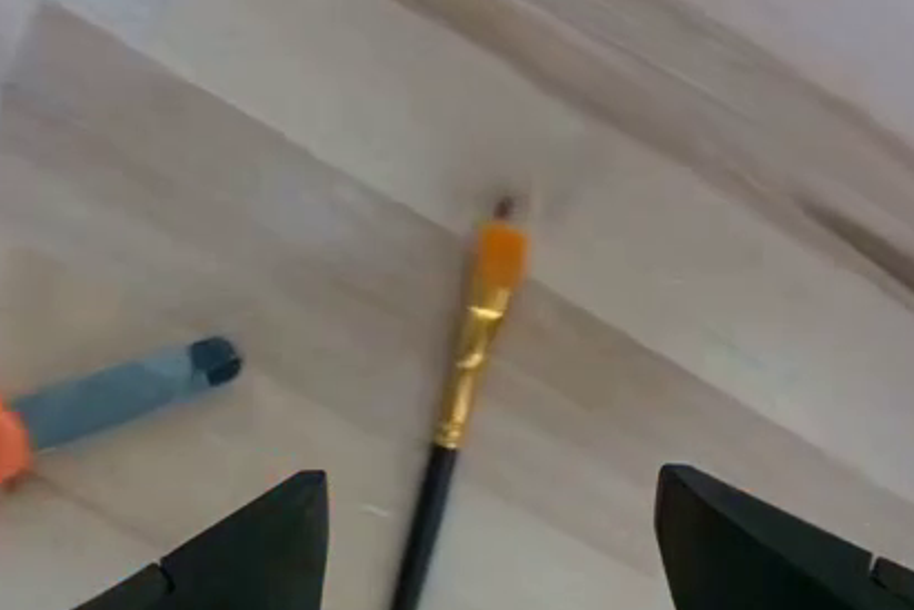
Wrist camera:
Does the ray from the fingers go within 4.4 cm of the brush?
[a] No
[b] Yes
b
